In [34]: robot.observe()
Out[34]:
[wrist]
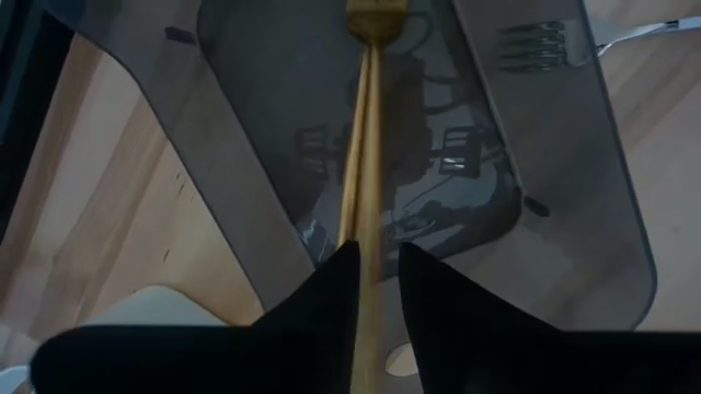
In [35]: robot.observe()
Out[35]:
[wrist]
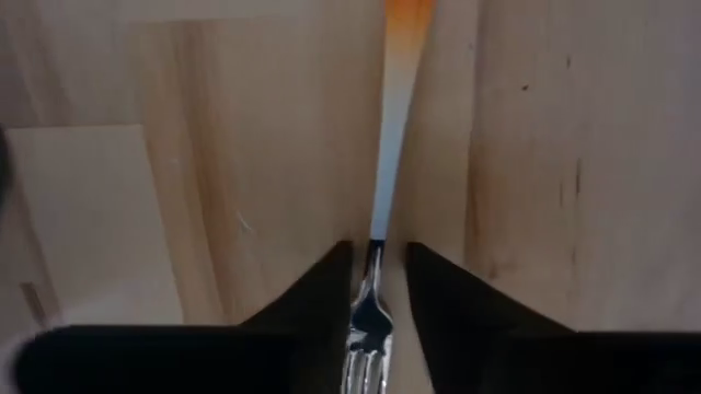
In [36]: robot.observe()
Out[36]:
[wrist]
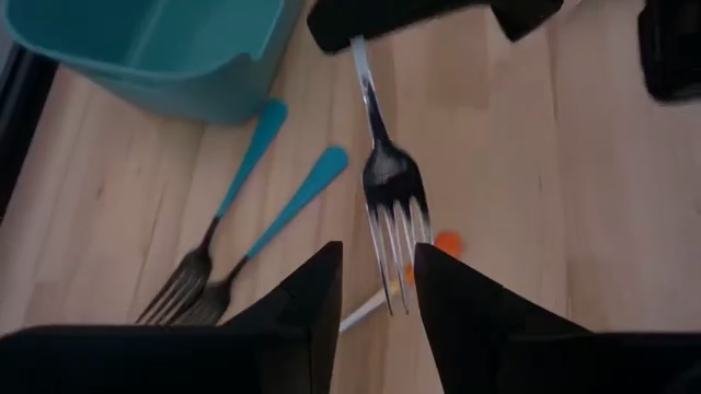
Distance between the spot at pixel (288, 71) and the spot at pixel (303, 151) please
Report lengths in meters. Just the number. 0.07
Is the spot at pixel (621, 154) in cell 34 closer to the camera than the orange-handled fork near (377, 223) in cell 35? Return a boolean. False
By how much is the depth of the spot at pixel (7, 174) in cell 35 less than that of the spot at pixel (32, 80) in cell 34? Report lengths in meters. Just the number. 0.08
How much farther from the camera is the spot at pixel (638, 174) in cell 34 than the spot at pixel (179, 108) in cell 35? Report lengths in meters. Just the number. 0.08
